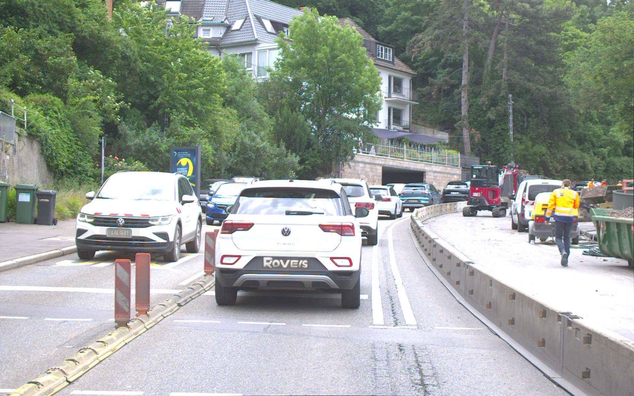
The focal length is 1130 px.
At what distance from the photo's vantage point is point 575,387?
28.3 ft

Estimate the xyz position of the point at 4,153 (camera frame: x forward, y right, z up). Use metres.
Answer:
(33.11, -9.07, 1.17)

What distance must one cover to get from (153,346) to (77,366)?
1.76m

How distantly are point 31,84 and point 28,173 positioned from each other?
20.6 feet

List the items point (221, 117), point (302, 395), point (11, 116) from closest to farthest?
1. point (302, 395)
2. point (11, 116)
3. point (221, 117)

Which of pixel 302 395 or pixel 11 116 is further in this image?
pixel 11 116

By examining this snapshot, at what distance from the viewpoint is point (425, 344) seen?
35.4 ft

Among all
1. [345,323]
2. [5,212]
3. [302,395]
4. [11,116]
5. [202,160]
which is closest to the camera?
[302,395]

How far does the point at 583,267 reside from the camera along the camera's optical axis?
22273 millimetres

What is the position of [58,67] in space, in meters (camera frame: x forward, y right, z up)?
(42.45, -9.60, 4.73)

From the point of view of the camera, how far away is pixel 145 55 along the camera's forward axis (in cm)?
4833

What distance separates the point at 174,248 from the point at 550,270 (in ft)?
22.9

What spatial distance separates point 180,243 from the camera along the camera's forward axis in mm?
20626

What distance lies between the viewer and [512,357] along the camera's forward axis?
10.2m

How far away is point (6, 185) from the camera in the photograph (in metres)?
29.8

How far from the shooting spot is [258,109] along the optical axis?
65.1 m

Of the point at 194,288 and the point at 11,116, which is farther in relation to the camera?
the point at 11,116

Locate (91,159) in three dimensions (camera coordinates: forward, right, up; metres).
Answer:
(41.28, -8.15, 1.26)

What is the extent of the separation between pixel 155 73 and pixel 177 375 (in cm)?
4224

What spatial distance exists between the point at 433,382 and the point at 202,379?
5.89 feet

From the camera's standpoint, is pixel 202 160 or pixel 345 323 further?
pixel 202 160

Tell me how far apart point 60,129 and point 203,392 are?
106 feet

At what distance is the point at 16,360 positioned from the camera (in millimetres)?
9665
